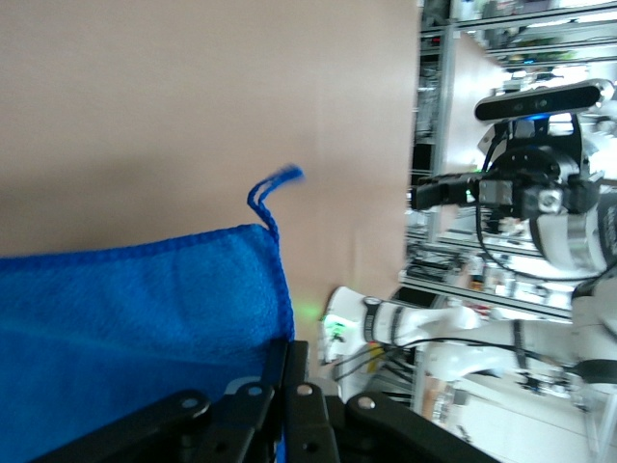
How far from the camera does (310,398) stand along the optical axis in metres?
0.113

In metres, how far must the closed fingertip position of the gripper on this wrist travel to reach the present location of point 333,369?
1.117

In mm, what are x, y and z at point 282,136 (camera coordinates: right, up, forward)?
(-60, 207, 779)

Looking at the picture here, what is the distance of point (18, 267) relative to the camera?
0.671ft

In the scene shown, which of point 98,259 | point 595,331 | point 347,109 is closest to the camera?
point 98,259

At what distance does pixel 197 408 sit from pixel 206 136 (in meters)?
0.555

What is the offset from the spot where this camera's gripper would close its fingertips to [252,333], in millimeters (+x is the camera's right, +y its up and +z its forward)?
(-18, 16, 11)

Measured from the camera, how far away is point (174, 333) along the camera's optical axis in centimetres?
18.4

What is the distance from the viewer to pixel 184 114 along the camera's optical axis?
0.559 metres

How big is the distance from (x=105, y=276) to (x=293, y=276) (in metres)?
0.711

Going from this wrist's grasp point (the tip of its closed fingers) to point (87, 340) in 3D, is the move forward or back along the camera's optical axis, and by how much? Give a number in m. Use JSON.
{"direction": "forward", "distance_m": 0.026}

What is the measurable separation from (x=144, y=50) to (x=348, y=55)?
627 mm

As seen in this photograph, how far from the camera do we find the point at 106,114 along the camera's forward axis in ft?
1.503

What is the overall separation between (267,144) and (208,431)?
0.688 meters

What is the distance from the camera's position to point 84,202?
1.479 feet

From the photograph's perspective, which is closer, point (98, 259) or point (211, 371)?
point (211, 371)

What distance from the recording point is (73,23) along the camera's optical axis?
1.357 feet

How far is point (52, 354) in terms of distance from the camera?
0.626ft

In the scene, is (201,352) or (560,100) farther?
(560,100)

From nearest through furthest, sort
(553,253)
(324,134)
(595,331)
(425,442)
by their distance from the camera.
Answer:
(425,442)
(553,253)
(595,331)
(324,134)

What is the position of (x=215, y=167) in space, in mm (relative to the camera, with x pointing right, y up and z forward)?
(-162, 115, 629)

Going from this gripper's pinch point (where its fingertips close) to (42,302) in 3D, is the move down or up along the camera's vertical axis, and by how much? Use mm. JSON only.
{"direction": "up", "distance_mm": 27}

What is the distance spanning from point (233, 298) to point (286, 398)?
7.7 centimetres

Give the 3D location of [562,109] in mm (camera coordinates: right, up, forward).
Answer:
(223, 112, 329)

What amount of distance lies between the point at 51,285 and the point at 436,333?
0.983 m

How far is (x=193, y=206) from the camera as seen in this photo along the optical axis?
1.969ft

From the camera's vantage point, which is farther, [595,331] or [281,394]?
[595,331]
